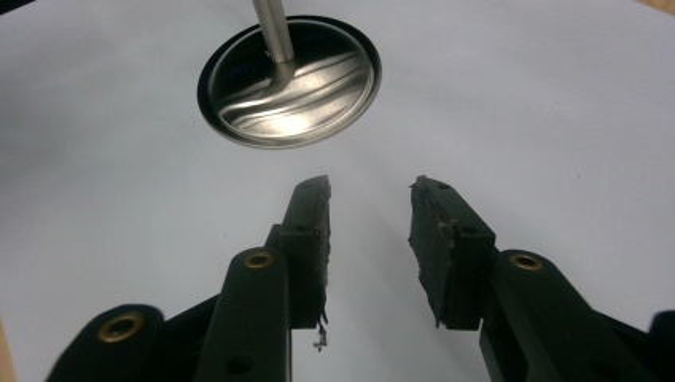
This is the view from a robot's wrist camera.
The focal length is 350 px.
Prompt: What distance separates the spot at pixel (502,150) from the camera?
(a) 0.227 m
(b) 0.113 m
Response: a

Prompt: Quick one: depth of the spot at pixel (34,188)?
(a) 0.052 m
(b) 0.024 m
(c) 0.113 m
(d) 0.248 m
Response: d

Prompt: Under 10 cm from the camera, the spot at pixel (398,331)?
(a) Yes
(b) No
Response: b

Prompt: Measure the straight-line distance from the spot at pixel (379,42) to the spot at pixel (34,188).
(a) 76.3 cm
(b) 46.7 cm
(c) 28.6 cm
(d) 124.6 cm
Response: c

